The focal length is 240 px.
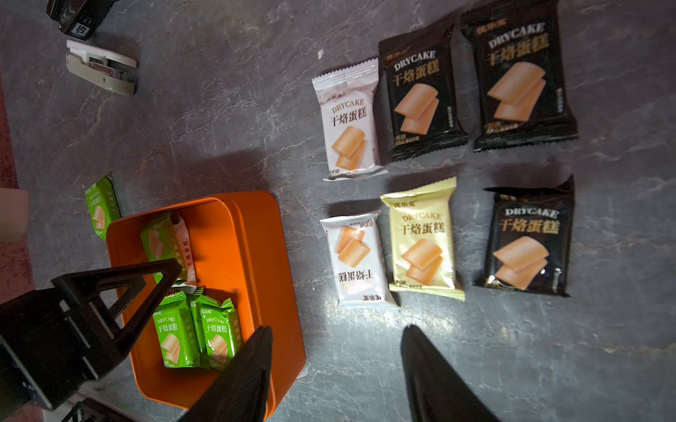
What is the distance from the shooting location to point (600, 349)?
0.520 feet

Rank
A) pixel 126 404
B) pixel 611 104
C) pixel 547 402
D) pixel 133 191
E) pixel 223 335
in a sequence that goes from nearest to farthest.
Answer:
pixel 611 104 < pixel 547 402 < pixel 223 335 < pixel 133 191 < pixel 126 404

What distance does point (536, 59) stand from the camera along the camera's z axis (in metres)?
0.14

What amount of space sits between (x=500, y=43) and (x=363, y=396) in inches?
11.30

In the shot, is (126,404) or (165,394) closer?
(165,394)

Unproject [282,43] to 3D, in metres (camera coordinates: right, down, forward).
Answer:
(-0.048, -0.144, 0.223)

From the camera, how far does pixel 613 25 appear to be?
141 mm

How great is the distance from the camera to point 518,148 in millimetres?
164

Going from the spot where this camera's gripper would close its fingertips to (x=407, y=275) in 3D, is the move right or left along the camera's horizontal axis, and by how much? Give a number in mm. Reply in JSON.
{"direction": "right", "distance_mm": 58}

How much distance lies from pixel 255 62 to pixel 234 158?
9.2 cm

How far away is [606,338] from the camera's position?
156mm

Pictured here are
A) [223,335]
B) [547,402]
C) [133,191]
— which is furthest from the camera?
[133,191]

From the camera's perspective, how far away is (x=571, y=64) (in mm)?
149

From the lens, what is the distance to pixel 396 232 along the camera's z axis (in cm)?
18.5

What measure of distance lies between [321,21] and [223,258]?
247 mm

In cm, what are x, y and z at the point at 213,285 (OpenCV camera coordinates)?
(-14.4, 8.7, 28.4)

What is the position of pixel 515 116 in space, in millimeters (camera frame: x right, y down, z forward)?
(116, -54, 151)

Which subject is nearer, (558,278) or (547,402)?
(558,278)

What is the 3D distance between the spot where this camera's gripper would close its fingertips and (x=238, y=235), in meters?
0.13

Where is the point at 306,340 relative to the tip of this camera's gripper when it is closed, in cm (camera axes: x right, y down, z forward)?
(-2.8, 7.8, 15.1)

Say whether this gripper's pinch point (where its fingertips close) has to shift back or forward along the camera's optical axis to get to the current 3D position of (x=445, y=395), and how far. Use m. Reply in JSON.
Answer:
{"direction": "back", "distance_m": 0.033}

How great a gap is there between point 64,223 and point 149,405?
32.1 centimetres

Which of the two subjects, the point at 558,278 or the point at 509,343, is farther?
the point at 509,343

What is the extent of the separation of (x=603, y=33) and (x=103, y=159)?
0.55 m

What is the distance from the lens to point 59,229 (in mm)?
422

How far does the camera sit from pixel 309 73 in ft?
0.71

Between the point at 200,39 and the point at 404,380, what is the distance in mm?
382
